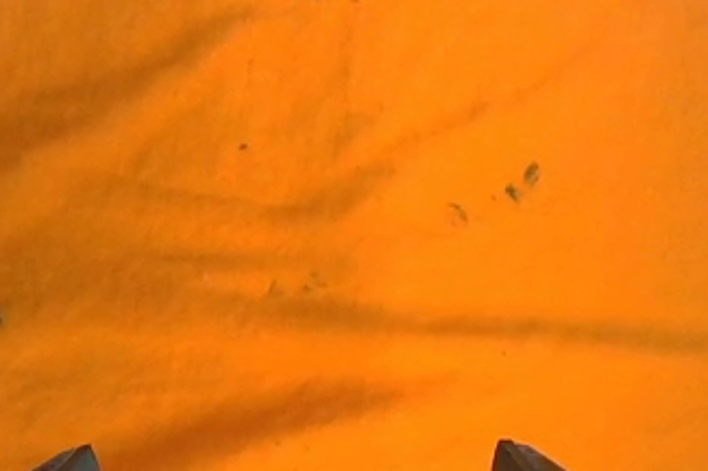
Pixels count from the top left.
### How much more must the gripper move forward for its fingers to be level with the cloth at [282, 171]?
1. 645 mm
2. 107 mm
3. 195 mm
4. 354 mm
2.

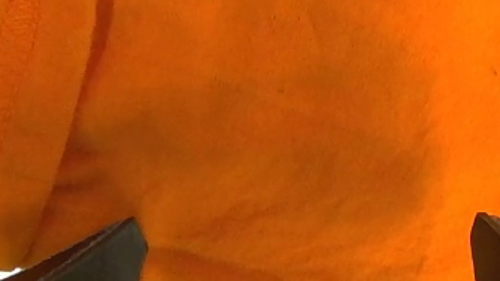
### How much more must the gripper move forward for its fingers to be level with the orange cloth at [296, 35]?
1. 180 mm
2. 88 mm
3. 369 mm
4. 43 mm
4.

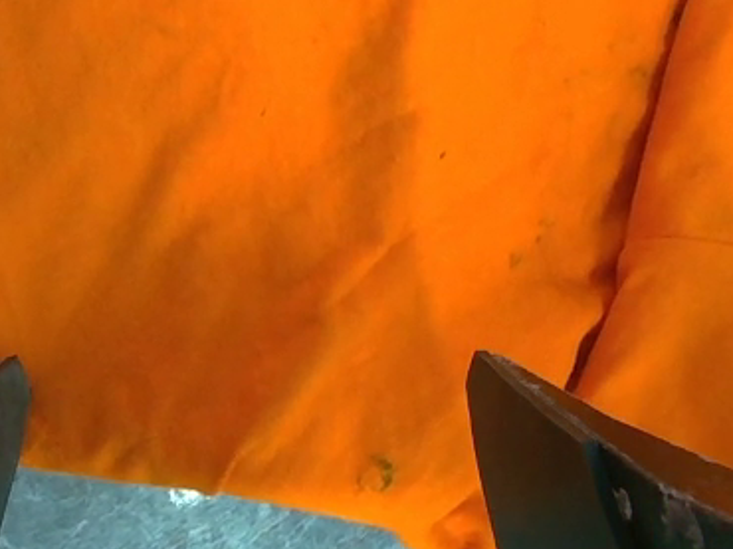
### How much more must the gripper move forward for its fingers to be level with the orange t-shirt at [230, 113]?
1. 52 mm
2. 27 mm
1.

